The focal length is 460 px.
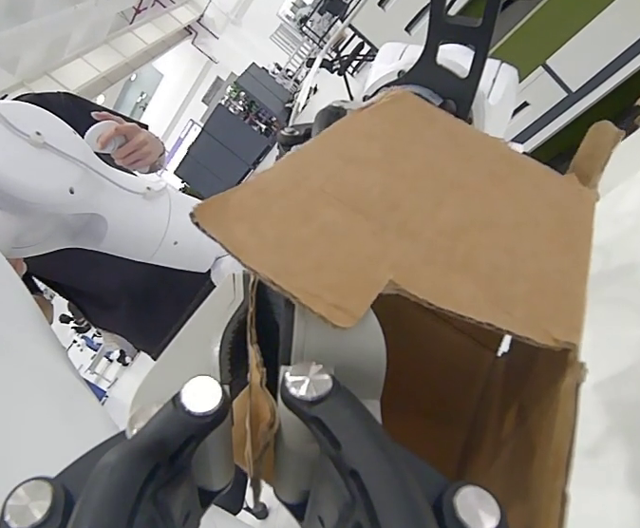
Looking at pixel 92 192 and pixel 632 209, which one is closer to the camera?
pixel 92 192

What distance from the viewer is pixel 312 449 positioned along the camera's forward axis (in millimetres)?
84

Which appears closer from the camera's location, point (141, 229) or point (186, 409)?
point (186, 409)

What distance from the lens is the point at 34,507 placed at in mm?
61

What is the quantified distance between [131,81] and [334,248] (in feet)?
20.648

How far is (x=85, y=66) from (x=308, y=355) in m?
6.185

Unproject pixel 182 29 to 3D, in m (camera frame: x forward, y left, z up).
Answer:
(5.546, 1.776, 2.949)

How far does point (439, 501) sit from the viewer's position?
73 mm

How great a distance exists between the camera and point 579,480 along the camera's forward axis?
388mm

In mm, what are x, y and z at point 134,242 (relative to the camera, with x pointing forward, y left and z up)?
(456, 199, 22)

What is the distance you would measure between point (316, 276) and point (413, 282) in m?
0.023

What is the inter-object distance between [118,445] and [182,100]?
617.7 cm

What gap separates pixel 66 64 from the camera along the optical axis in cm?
500.5

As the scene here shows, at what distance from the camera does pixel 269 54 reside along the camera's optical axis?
5781 mm

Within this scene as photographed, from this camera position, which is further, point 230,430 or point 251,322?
point 251,322

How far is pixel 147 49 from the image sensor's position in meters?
5.381

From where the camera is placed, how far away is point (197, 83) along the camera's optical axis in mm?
5595

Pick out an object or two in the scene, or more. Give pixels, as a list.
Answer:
- carton (439, 234)
